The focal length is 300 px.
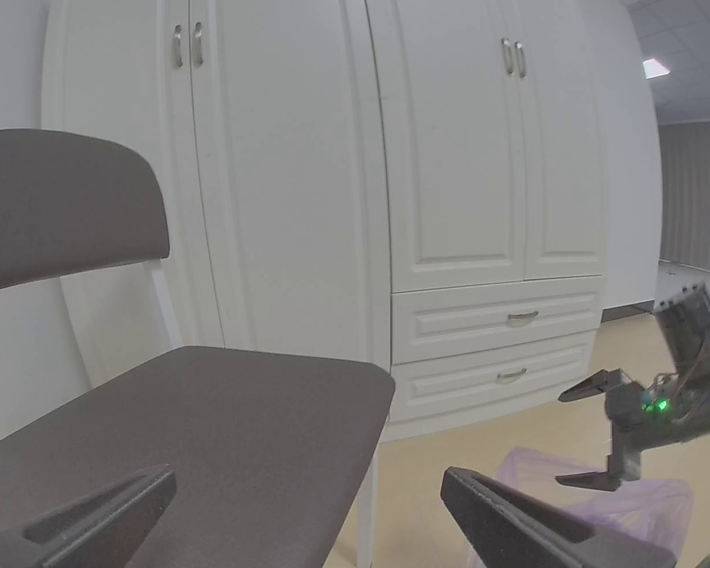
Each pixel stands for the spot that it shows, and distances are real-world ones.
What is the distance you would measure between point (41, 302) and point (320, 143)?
900 millimetres

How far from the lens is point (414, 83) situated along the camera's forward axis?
633 mm

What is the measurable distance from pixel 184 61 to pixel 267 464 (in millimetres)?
760

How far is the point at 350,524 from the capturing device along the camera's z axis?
0.530m

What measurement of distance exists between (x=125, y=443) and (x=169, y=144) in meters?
0.589

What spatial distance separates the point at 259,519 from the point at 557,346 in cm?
103.0

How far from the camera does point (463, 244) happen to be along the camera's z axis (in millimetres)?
731

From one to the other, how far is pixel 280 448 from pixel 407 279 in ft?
1.814

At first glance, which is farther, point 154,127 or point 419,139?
point 419,139

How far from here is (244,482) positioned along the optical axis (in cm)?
16.8

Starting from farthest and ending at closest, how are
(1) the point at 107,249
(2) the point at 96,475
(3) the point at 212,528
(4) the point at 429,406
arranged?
(4) the point at 429,406
(1) the point at 107,249
(2) the point at 96,475
(3) the point at 212,528

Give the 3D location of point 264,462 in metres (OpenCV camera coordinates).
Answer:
(-0.065, 0.133, 0.190)

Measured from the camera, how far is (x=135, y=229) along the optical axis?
382 millimetres

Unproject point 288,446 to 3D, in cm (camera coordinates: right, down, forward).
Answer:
(-5.0, 12.9, 21.0)

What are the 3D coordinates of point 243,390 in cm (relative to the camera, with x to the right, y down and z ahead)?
(-12.1, 11.7, 29.8)

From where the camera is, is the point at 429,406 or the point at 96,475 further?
the point at 429,406

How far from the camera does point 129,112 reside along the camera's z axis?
492 mm

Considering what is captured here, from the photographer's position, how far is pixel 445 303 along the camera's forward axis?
74.1cm

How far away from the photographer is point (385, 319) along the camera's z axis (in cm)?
71.6

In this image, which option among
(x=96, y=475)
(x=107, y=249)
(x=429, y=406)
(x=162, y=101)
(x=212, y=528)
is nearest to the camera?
(x=212, y=528)

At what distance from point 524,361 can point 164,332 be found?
96.0cm

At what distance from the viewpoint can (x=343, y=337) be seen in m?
0.699

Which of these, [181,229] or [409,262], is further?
[409,262]
